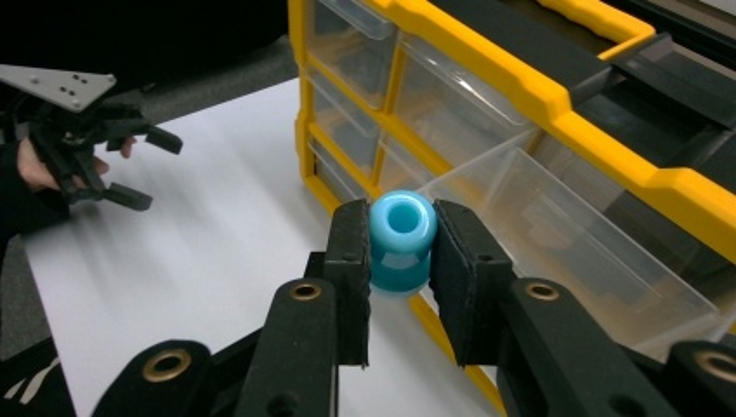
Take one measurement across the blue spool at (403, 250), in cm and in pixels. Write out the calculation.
True span ≈ 3.0 cm
Edge pixels: (403, 190), (403, 294)
Span in pixels = 294 − 190 = 104 px
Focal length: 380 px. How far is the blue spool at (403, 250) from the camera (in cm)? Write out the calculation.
Distance from the camera = focal length × true span ÷ span in pixels = 380 × 3.0 ÷ 104 = 11.0 cm
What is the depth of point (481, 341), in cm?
7.9
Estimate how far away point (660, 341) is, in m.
0.184
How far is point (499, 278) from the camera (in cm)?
7.4
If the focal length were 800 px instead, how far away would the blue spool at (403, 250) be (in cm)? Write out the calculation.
Distance from the camera = focal length × true span ÷ span in pixels = 800 × 3.0 ÷ 104 = 23.1 cm
